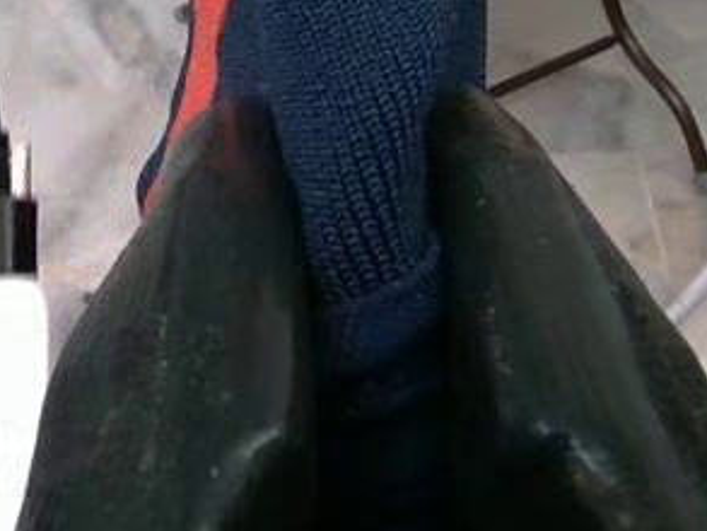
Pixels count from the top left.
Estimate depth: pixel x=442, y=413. 7.1cm
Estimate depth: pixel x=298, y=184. 7.4cm
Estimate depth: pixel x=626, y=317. 6.6cm
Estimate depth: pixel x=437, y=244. 7.2cm
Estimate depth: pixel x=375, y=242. 7.1cm
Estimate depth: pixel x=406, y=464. 7.2cm
